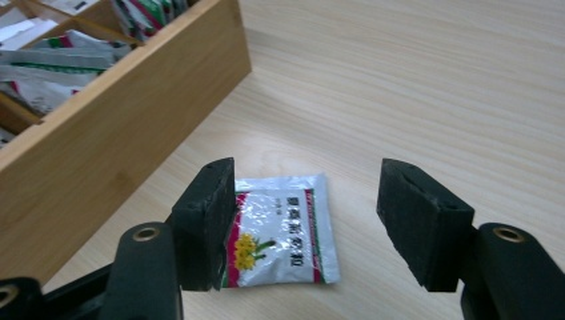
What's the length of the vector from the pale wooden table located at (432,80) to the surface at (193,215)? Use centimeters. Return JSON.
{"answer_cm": 24.4}
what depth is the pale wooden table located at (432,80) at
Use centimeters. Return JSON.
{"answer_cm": 24.5}
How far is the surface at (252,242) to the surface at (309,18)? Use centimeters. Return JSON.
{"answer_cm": 25.1}
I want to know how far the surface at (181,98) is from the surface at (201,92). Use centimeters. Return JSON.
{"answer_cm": 1.9}
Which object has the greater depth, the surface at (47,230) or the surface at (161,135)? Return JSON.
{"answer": "surface at (161,135)"}
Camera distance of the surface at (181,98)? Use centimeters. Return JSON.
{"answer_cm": 20.7}
